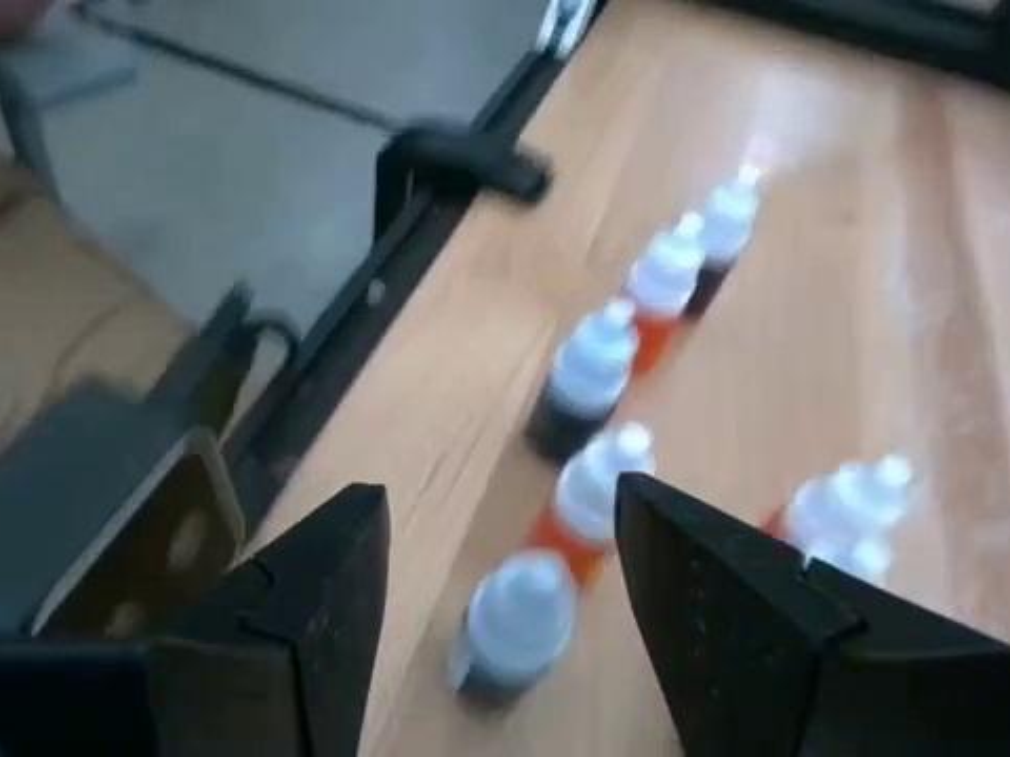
<question>In three-dimensional space, how far apart are the small white-capped bottle at (592, 358) and the white cap at (522, 608)? Reply in plain English.</question>
<answer>In the real scene, the small white-capped bottle at (592, 358) and the white cap at (522, 608) are separated by 6.1 cm, point to point.</answer>
<question>Can I get the width of the small white-capped bottle at (592, 358)? Reply in plain English.</question>
<answer>The breadth of the small white-capped bottle at (592, 358) is about 1.7 cm.</answer>
<question>Can you tell whether the white cap at (522, 608) is broader than 4 cm? (Y/N)</question>
<answer>N</answer>
<question>Is the small white-capped bottle at (592, 358) or is the white cap at (522, 608) the farther one from the camera? Reply in plain English.</question>
<answer>Seen from the camera, of the small white-capped bottle at (592, 358) and the white cap at (522, 608) the further one is the small white-capped bottle.</answer>
